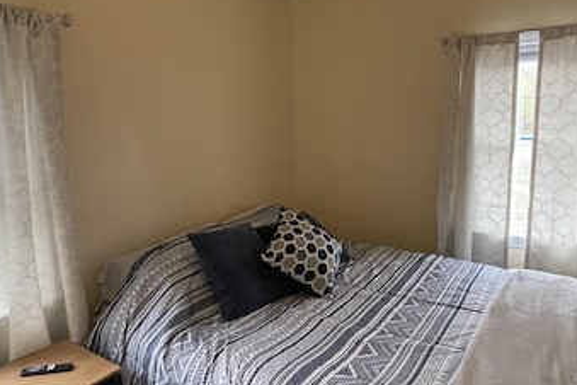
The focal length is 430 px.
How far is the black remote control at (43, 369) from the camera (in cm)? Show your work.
Opposite edges: (19, 372), (74, 365)
True span across the view ≈ 19.7 cm
Apparent span = √((74 − 19)² + (372 − 365)²) = 55 px
Distance = focal length × true span ÷ apparent span = 430 × 19.7 ÷ 55 = 154.0 cm
